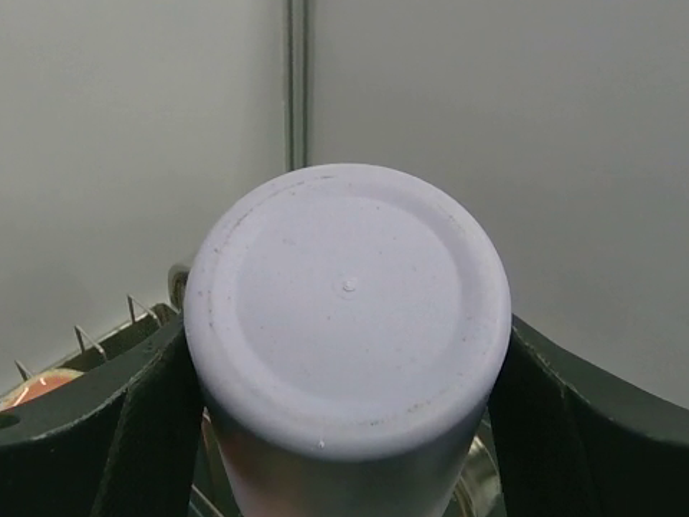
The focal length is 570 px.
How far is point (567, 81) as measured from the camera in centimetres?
53.7

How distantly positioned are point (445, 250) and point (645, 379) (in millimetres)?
628

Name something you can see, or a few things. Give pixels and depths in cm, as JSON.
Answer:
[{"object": "lavender plastic tumbler", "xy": [348, 318], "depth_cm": 10.4}]

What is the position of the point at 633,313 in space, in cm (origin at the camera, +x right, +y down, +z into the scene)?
(31.6, 6.0, 60.4)

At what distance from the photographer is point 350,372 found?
3.88 inches

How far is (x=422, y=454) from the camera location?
9.8 cm

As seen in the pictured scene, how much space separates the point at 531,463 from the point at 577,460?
0.92 inches

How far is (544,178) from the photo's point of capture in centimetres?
60.4

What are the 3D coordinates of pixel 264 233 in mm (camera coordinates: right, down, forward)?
(-16, -5, 115)

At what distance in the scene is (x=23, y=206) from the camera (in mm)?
602

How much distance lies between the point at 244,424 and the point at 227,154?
72.0 cm

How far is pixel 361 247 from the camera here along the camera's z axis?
11.3 cm

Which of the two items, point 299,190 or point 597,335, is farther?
point 597,335

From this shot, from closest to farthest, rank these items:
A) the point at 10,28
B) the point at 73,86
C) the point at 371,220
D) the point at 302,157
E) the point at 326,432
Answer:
the point at 326,432, the point at 371,220, the point at 10,28, the point at 73,86, the point at 302,157

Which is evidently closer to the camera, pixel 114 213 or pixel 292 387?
pixel 292 387

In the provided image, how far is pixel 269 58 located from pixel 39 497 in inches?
29.54

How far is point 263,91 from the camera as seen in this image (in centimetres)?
77.1

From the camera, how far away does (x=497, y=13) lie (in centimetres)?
55.5
